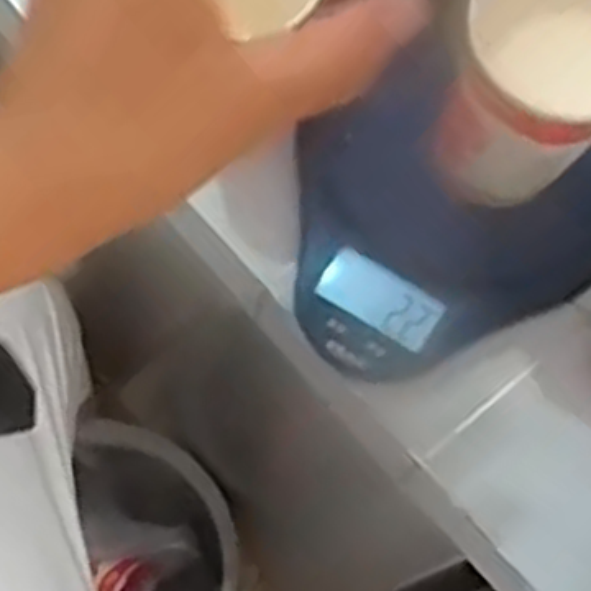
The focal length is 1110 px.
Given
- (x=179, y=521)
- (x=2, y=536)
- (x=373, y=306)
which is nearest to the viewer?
(x=373, y=306)

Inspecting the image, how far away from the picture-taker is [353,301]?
1.503 feet

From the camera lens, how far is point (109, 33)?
0.28 metres

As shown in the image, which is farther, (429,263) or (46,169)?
(429,263)

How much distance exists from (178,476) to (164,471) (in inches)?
0.53

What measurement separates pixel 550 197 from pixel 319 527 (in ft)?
1.71

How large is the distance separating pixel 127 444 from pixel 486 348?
0.56m

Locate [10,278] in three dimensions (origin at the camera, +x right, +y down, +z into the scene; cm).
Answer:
(-8.1, -0.5, 31.2)

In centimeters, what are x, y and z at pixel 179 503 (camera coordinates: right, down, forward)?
(-10.2, 18.3, 96.0)

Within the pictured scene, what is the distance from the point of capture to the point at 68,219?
0.992 feet

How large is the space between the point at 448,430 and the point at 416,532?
404 millimetres

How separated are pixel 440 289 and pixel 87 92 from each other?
223 millimetres

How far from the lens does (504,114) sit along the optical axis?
397 mm

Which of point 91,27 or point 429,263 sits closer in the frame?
point 91,27

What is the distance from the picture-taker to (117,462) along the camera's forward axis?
96.9 centimetres

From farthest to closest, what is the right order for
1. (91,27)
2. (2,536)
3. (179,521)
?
(179,521) > (2,536) > (91,27)

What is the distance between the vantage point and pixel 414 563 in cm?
84.4

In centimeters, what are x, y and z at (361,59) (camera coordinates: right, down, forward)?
(1.8, -6.4, 31.5)

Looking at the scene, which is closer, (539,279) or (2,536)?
(539,279)

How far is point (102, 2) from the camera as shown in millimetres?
282

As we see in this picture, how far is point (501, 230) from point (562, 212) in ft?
0.09

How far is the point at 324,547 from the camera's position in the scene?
36.55 inches

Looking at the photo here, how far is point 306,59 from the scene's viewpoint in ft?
1.00
